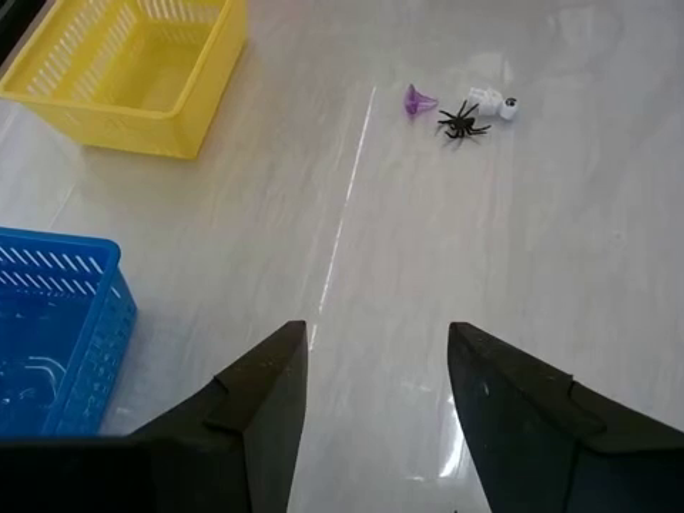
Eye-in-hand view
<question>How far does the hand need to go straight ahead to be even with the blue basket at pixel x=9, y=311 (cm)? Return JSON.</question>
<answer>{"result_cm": 14.0}</answer>
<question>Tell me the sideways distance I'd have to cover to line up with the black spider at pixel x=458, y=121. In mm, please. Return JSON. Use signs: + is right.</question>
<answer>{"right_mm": 71}</answer>
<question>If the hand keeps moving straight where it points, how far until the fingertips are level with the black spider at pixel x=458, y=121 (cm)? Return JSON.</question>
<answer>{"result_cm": 22.9}</answer>
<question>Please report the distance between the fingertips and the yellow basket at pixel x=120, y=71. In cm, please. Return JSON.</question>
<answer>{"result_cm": 32.8}</answer>
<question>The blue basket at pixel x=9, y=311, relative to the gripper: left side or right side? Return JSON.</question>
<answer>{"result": "left"}</answer>
